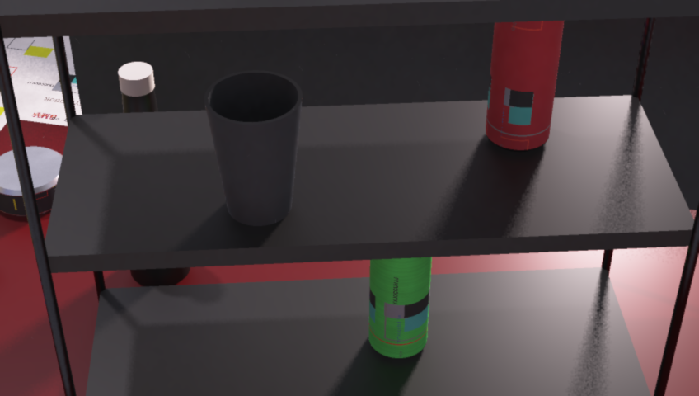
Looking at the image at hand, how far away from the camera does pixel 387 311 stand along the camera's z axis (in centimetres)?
103.8

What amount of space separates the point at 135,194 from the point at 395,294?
239 millimetres

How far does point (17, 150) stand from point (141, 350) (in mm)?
321

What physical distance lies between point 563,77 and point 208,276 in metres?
0.519

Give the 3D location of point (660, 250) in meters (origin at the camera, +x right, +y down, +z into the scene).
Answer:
(0.317, 0.053, 1.218)

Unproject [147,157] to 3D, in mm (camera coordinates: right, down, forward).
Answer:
(-164, -33, 975)

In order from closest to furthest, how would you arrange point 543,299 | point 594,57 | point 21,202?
point 543,299, point 21,202, point 594,57

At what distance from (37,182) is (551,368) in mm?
562

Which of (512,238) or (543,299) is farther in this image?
(543,299)

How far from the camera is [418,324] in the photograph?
41.40 inches

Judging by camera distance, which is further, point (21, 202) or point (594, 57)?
point (594, 57)

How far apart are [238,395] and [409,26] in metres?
0.575

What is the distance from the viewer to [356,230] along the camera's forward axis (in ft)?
2.963

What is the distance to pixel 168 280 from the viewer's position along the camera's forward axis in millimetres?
1170

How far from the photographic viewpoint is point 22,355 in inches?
43.35

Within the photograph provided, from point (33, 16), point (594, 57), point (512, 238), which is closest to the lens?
point (33, 16)

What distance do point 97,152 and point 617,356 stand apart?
49.3cm

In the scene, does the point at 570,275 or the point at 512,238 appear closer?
the point at 512,238

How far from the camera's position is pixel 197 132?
1.003 meters

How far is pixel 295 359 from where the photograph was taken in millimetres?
1075

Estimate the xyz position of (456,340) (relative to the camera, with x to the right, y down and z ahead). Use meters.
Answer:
(0.098, 0.130, 1.094)

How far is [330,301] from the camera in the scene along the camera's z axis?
3.721ft

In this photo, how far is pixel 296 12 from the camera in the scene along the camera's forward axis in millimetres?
767
